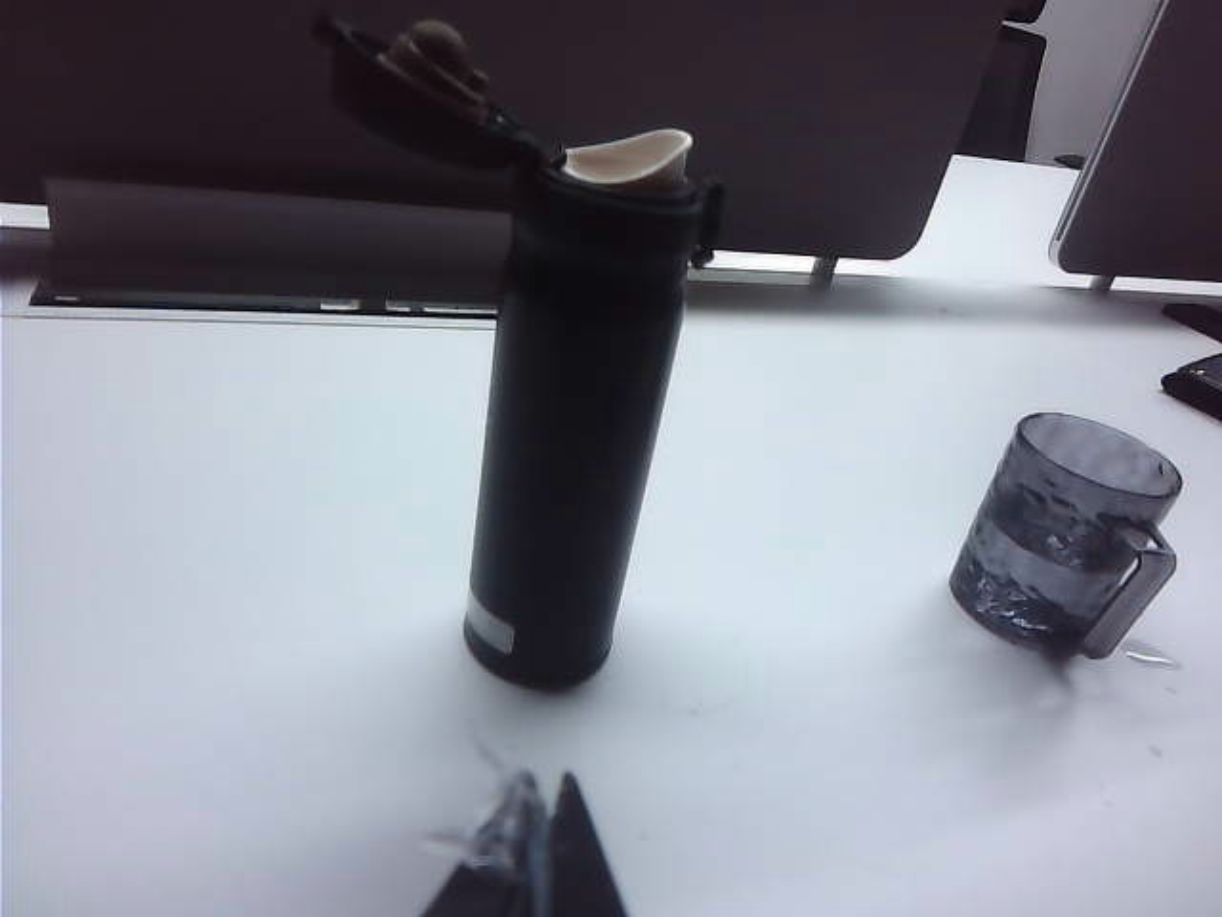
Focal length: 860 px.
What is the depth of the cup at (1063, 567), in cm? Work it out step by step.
True size ≈ 11.9 cm
Edge pixels: (1028, 647), (1124, 431)
Size in the image = sqrt((1124 - 1028)^2 + (647 - 431)^2) = 236 px
Depth = focal length * true size / size in the image = 860 * 11.9 / 236 = 43.4 cm
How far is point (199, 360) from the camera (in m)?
0.525
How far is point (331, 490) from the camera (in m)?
0.439
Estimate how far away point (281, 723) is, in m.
0.315
